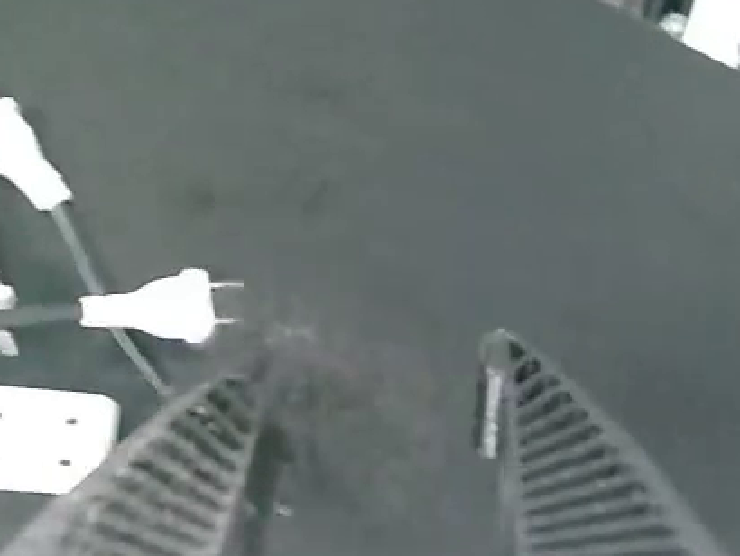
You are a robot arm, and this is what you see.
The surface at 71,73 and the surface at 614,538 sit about 0.26 m from each other.
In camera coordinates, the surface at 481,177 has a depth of 0.31 m.
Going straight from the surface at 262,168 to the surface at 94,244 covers 0.06 m.
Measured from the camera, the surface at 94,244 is 0.28 m away.
